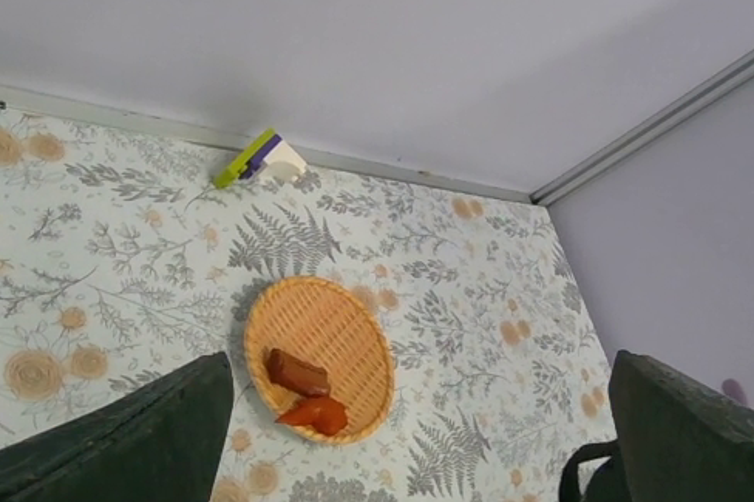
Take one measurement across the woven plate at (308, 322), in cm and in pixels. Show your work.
Actual span: about 17.8 cm
Opposite edges: (258, 298), (382, 422)
Apparent span = sqrt((382 - 258)^2 + (422 - 298)^2) = 175 px
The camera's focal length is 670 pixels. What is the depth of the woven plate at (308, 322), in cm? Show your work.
Distance from the camera = focal length * actual span / apparent span = 670 * 17.8 / 175 = 68.1 cm
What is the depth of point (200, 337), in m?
0.607
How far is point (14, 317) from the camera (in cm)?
50.4
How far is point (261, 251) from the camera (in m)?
0.701
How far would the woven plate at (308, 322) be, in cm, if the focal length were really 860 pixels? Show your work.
Distance from the camera = focal length * actual span / apparent span = 860 * 17.8 / 175 = 87.5 cm
